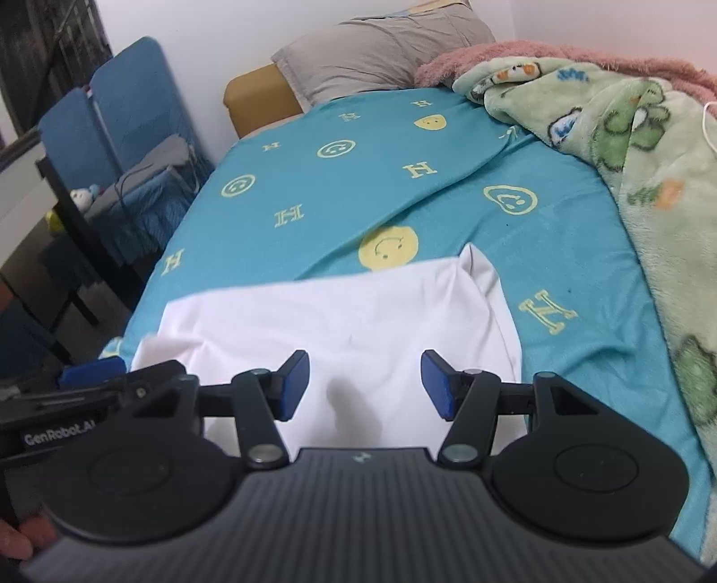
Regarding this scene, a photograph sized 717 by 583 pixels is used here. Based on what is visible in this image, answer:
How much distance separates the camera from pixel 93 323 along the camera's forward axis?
107.6 cm

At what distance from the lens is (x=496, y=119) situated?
1.864 ft

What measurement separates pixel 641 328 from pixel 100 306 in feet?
5.644

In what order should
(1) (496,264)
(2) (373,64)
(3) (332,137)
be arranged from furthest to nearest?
1. (2) (373,64)
2. (3) (332,137)
3. (1) (496,264)

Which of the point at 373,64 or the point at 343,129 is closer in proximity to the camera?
the point at 343,129

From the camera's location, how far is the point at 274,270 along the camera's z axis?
0.358 meters

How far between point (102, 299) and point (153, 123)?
2.710ft

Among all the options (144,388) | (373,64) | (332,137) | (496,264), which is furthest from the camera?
(373,64)

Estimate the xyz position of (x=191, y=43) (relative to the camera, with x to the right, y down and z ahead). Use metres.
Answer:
(-0.624, -0.848, 0.863)

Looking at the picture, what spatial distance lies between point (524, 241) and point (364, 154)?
32.5 cm

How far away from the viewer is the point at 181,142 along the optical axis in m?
1.005

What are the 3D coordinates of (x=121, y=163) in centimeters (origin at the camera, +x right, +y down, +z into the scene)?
(-100.0, -47.4, 104.5)

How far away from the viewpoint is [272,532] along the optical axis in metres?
0.037

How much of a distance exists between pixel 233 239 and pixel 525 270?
1.216 feet

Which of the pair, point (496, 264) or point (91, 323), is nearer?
point (496, 264)

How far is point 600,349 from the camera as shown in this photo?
0.653 feet

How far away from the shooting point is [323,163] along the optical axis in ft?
1.815

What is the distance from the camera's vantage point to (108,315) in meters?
1.106

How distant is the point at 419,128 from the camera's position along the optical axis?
0.599 metres

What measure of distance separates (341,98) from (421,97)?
0.697 feet

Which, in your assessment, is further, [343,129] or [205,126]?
[205,126]

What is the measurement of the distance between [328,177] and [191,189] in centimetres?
67.7

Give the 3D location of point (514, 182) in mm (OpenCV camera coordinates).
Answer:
(210, -134, 419)
